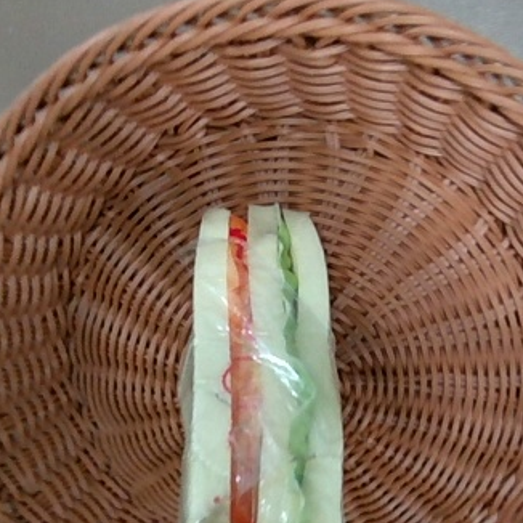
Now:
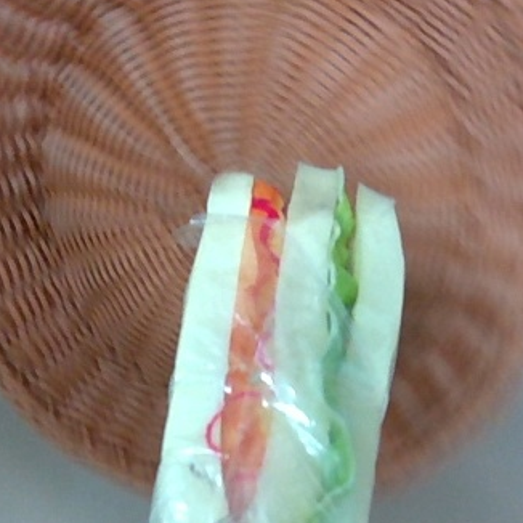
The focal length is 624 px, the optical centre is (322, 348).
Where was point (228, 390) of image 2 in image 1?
moved
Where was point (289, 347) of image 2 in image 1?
moved
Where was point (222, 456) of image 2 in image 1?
moved
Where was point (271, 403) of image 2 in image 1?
moved
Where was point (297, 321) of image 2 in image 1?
moved
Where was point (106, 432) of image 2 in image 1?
out of view
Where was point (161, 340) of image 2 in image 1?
hidden
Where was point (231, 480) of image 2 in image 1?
moved
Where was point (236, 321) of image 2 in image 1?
moved
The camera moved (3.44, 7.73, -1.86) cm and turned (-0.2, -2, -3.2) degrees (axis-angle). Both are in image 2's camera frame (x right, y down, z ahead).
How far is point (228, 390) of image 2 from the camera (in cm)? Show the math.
Same point in image 1: it moved, so can't triangulate
Depth ≈ 11.2 cm
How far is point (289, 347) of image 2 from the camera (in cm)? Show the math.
Same point in image 1: it moved, so can't triangulate
Depth ≈ 11.4 cm
